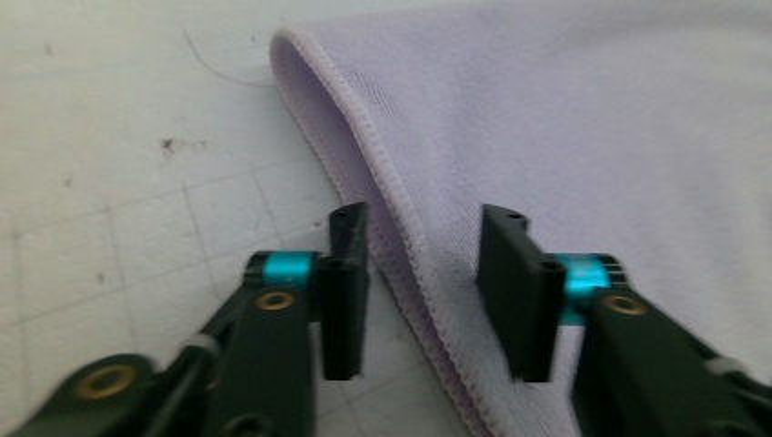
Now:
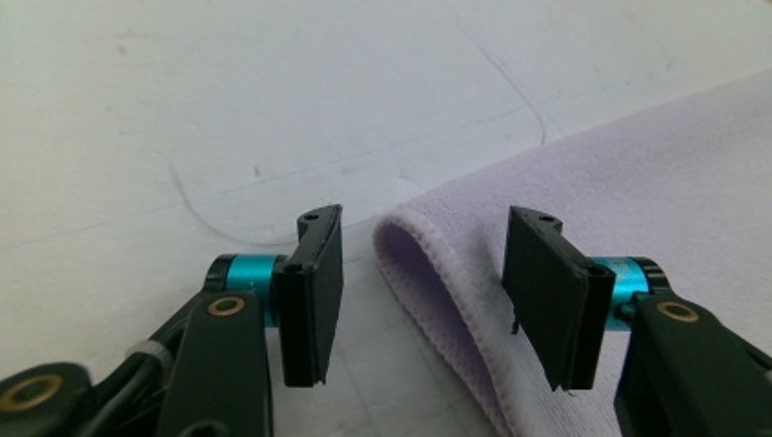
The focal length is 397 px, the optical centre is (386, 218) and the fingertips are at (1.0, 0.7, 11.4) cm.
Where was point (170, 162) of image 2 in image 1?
[183, 29]
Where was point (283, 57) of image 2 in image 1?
out of view
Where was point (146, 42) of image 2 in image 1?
out of view
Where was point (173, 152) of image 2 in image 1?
[186, 22]
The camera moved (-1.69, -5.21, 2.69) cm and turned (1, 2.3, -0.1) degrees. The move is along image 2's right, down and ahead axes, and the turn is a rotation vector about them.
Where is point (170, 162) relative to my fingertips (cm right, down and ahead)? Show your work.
Same point in image 1: (183, 29)
Lens distortion: small
Corrected for the turn = (183, 29) rotated by (-1, -2.3, 0.1) degrees = (165, 33)
Shift in y = 33 - 162 = -129 px
Pixels from centre = 33 - 218 = -185 px
Depth = (focal length · move down - pixels from centre · move ahead) / shift = (397 · (-5.21) - (-185) · 2.69) / (-129) = (-2068.37 - (-497.65)) / (-129) = -1570.72 / (-129) = 12.2 cm
Right of the camera = (x - centre x) · depth / focal length = (170 - 386) · 12.2 / 397 = -6.6 cm
Down from the camera = (y - centre y) · depth / focal length = (162 - 218) · 12.2 / 397 = -1.7 cm
Offset = (right, down, depth) - fingertips = (-6.6, -1.7, 12.2) - (1.0, 0.7, 11.4) = (-7.6, -2.4, 0.8) cm
Between the fingers? no
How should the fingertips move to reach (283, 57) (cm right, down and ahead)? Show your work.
Same point in image 1: out of view, so can't triangulate
Depth by eye ≈ 15.6 cm
Right of the camera = (x - centre x) · depth / focal length = (283 - 386) · 15.6 / 397 = -4.0 cm
Down from the camera = (y - centre y) · depth / focal length = (57 - 218) · 15.6 / 397 = -6.3 cm
Offset = (right, down, depth) - fingertips = (-4.0, -6.3, 15.6) - (1.0, 0.7, 11.4) = (-5.0, -7.0, 4.2) cm
Between the fingers? no
